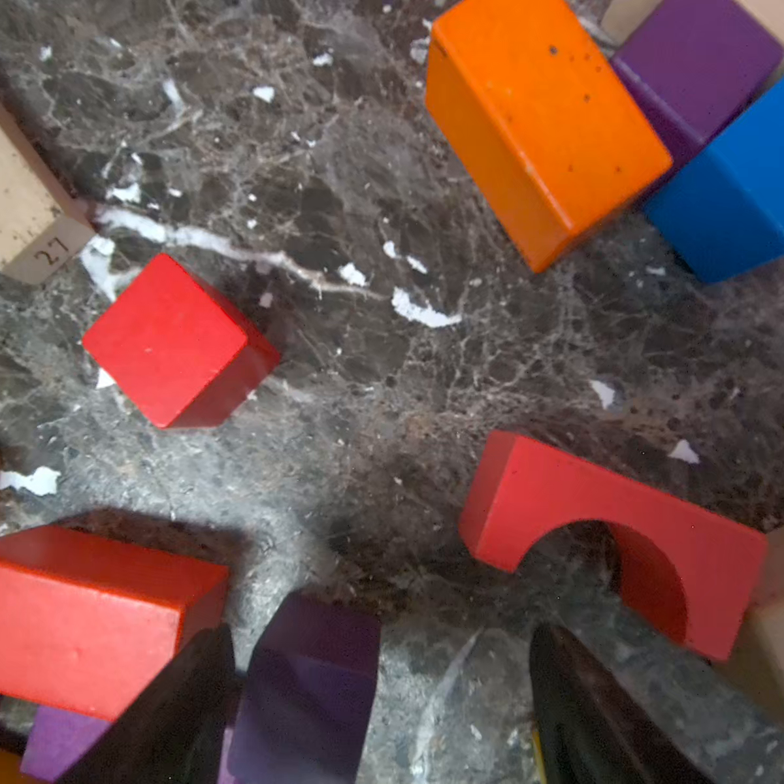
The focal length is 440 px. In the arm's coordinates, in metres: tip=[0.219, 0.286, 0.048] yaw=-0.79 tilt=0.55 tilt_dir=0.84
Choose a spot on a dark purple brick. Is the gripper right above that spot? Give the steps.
Dark purple brick: at (310, 684)
Going straight down, the gripper lands at: (383, 597)
Error right in the picture: about -0.016 m
Error up in the picture: about -0.011 m
Picture right, in the arm's axes = (cos(yaw), sin(yaw)) = (cos(-0.79), sin(-0.79)) = (0.704, -0.710)
Picture up, in the arm's axes = (-sin(yaw), cos(yaw)) = (0.710, 0.704)
Move = error right * picture right + error up * picture up = -0.016 * (0.704, -0.710) + (-0.011) * (0.710, 0.704) = (-0.019, 0.004) m
Target = tip + move = (0.219, 0.286) + (-0.019, 0.004) = (0.200, 0.290) m
Distance to move = sqrt((-0.019)^2 + 0.004^2) = 0.019 m
Lined up (within 0.02 m)? 0.019 < 0.02, so yes
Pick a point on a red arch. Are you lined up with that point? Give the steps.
Red arch: at (693, 556)
Going straight down, the gripper lands at: (383, 597)
Error right in the picture: about 0.072 m
Error up in the picture: about 0.019 m
Picture right, in the arm's axes = (cos(yaw), sin(yaw)) = (cos(-0.79), sin(-0.79)) = (0.704, -0.710)
Picture up, in the arm's axes = (-sin(yaw), cos(yaw)) = (0.710, 0.704)
Move = error right * picture right + error up * picture up = 0.072 * (0.704, -0.710) + 0.019 * (0.710, 0.704) = (0.064, -0.038) m
Target = tip + move = (0.219, 0.286) + (0.064, -0.038) = (0.283, 0.248) m
Distance to move = sqrt(0.064^2 + (-0.038)^2) = 0.074 m
Lined up (within 0.02 m)? 0.074 >= 0.02, so no
